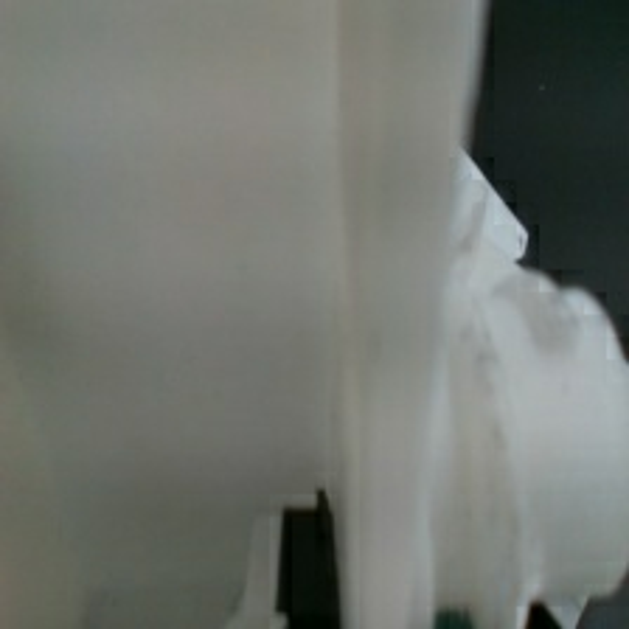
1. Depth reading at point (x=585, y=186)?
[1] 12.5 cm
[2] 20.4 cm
2
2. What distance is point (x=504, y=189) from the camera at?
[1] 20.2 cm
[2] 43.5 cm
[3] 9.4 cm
1
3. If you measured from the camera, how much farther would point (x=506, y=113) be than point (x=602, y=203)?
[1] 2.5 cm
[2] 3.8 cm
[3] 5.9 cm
2
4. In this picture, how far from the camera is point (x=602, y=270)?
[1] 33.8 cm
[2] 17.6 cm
2
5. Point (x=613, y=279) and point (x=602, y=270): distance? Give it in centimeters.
0.4 cm
